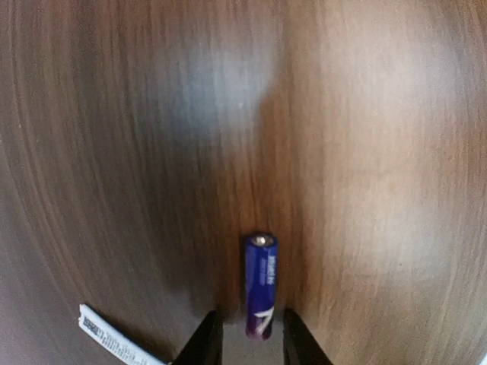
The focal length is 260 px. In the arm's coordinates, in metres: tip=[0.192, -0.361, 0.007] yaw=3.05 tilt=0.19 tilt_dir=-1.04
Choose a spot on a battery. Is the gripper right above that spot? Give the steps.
Battery: pixel (259, 283)
Where the gripper would land: (252, 322)
Gap right in the picture ≈ 0.003 m
Gap up in the picture ≈ 0.025 m
Picture right, in the arm's axes = (cos(yaw), sin(yaw)) = (cos(3.05), sin(3.05)) = (-0.996, 0.091)
Picture up, in the arm's axes = (-sin(yaw), cos(yaw)) = (-0.091, -0.996)
Move = gap right × picture right + gap up × picture up = 0.003 × (-0.996, 0.091) + 0.025 × (-0.091, -0.996) = (-0.005, -0.025) m
New position = tip + move = (0.192, -0.361) + (-0.005, -0.025) = (0.187, -0.386) m
Length of the move = √((-0.005)² + (-0.025)²) = 0.025 m
Lined up (within 0.02 m)? 0.025 ≥ 0.02, so no
